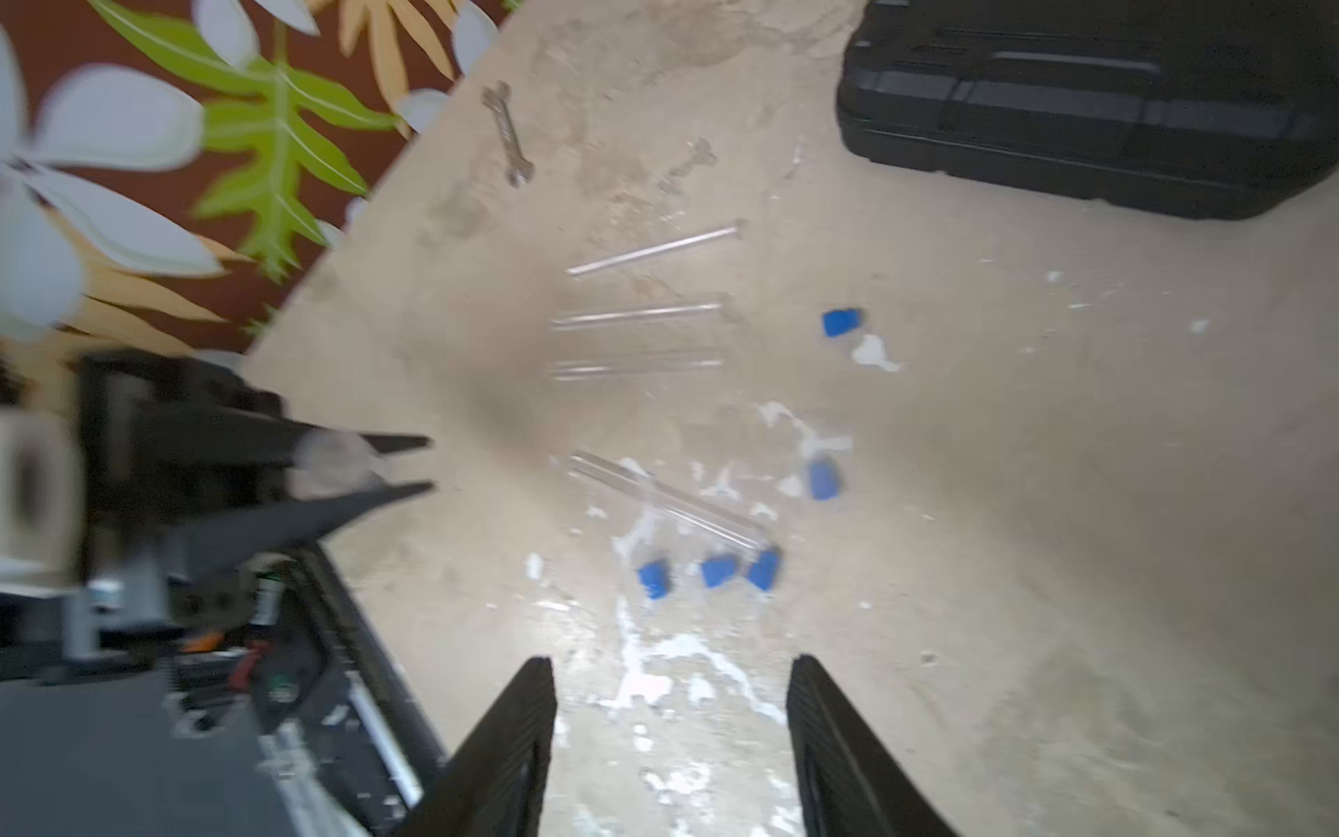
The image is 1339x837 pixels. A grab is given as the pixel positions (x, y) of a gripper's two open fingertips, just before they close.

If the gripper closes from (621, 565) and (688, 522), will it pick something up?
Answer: No

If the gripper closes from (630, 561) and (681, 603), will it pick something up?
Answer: Yes

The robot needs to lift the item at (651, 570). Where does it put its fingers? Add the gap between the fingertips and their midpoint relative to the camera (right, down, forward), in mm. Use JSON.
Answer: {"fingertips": [[631, 591], [681, 574]], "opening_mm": 36, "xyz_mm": [-7, 102, 309]}

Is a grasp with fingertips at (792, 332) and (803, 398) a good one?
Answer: No

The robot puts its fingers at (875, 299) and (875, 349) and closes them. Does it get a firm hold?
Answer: No

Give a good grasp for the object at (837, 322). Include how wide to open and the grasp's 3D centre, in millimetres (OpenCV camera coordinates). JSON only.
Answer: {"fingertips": [[839, 303], [842, 352]], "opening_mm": 34, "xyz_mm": [118, -56, 317]}

